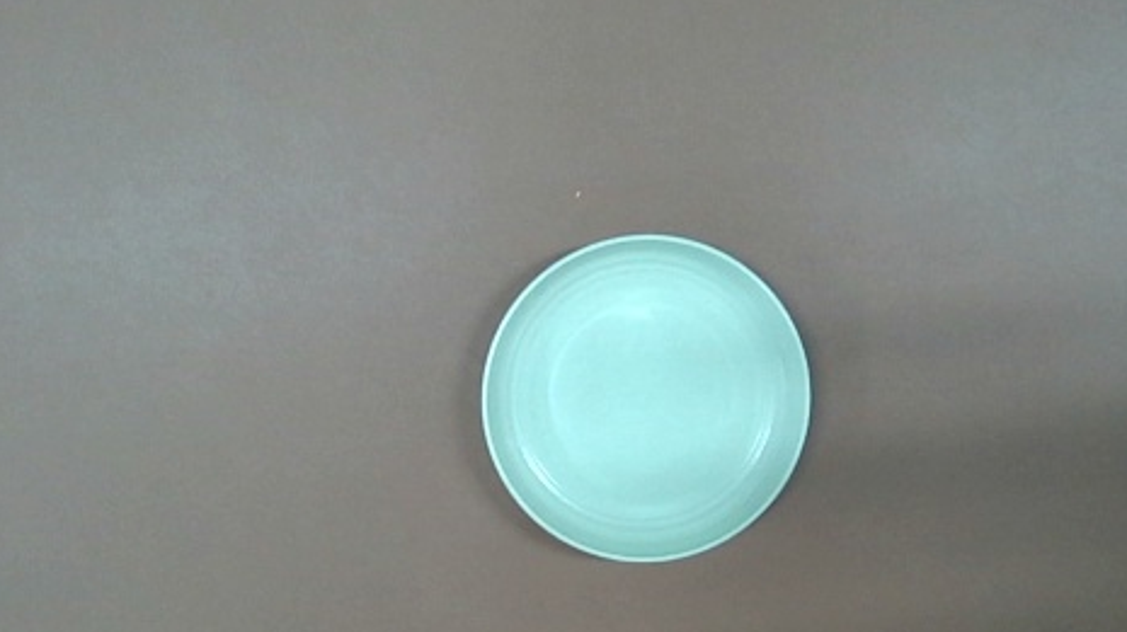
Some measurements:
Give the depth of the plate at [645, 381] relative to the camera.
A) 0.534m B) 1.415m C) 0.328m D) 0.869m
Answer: A
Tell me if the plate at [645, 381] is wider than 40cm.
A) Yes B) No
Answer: B
